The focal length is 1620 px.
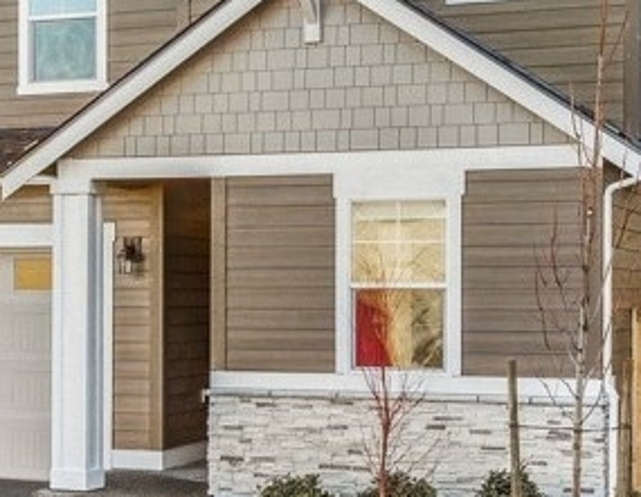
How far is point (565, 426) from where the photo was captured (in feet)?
41.0

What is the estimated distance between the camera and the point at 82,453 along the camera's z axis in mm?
13599

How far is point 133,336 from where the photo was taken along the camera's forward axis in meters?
15.6

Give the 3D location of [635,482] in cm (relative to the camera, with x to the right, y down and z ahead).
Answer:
(257, 191, 1374)

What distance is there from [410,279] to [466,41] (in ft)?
6.51

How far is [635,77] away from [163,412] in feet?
17.6

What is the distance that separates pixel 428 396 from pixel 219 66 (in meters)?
3.15

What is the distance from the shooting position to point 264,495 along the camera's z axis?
1275cm

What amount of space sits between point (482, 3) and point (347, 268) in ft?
9.78

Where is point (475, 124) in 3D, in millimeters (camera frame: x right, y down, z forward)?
(1197, -960, 12672)

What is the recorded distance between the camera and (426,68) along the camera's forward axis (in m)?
12.7

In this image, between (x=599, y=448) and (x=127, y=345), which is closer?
(x=599, y=448)

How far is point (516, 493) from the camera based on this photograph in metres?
9.84

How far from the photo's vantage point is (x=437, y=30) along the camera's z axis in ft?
40.9

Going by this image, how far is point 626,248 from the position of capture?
13.9 m

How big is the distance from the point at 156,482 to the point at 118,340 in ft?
5.72

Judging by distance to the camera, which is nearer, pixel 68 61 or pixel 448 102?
pixel 448 102

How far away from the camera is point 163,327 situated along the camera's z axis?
1550 cm

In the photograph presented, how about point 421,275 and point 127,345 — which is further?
point 127,345

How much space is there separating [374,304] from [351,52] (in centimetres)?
203

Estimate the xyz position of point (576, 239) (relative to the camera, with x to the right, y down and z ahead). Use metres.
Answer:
(1.95, -0.07, 12.65)
